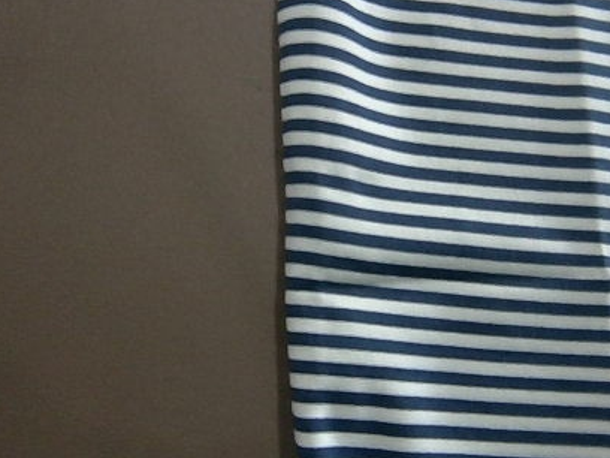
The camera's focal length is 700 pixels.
lens-to-point (x=600, y=190) distance - 184 mm
camera-to-point (x=410, y=439) distance - 170 mm
dist point (x=410, y=439) to point (x=328, y=328) - 33 mm
